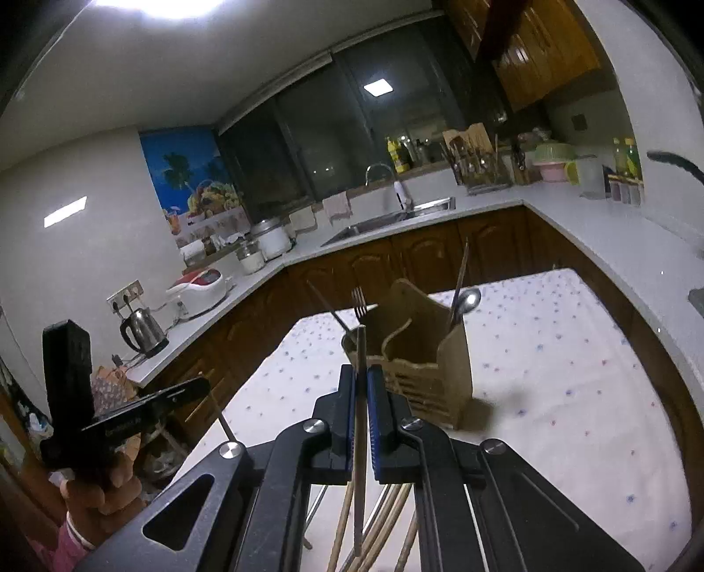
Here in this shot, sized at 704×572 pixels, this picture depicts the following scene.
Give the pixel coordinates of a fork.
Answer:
(360, 304)

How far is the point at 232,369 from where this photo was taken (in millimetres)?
1187

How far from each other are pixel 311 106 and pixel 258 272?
1410 mm

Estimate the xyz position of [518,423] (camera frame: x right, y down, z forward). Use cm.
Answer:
(19.9, 15.0, 26.7)

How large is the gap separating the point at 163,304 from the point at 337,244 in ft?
3.761

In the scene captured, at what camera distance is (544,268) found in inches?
36.84

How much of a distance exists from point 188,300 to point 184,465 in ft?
3.303

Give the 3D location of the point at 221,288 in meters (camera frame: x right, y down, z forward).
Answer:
(-0.718, -0.073, 1.302)

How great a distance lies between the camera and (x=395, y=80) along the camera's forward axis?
1460mm

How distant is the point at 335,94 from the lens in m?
1.641

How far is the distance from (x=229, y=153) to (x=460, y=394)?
269.1cm

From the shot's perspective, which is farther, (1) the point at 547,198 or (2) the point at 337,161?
(2) the point at 337,161

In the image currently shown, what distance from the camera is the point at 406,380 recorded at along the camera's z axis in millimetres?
307

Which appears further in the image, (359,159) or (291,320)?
(359,159)

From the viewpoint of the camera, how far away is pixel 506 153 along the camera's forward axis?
127.0 cm

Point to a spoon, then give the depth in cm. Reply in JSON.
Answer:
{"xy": [467, 302], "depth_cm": 27.8}

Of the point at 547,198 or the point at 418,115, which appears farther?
the point at 418,115

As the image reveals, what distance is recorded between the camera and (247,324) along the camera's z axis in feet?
4.370

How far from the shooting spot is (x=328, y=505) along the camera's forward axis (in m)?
0.264
